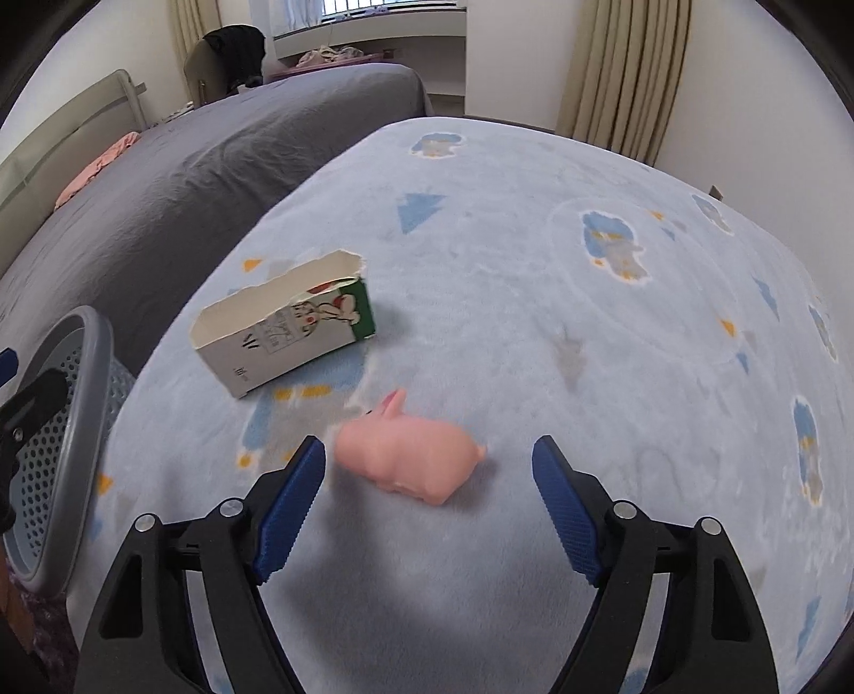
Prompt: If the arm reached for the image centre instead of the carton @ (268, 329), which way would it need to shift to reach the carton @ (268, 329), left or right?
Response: left

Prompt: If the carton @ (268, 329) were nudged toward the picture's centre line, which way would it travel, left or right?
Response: right

